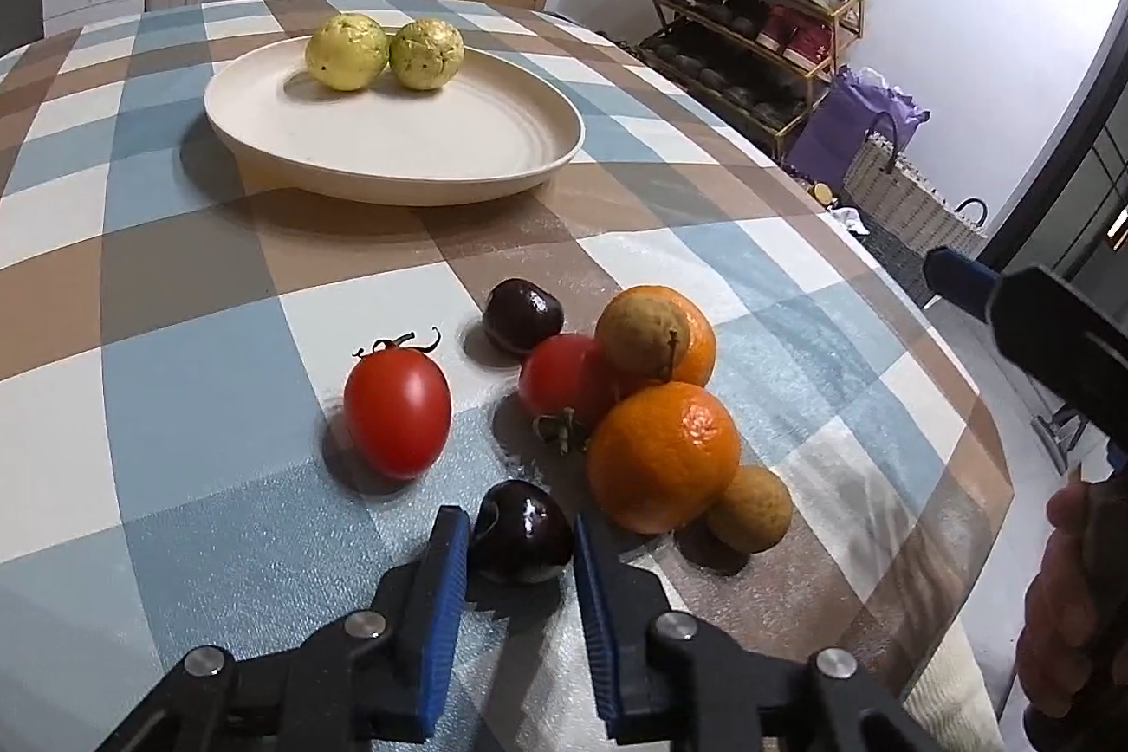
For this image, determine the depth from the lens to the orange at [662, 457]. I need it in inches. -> The depth is 5.7 inches.
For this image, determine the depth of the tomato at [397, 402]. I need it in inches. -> The depth is 5.7 inches.
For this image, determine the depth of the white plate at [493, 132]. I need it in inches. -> The depth is 12.3 inches.
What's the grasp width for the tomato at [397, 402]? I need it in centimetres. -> I'd estimate 3.1 centimetres.
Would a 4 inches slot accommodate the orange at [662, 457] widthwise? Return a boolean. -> true
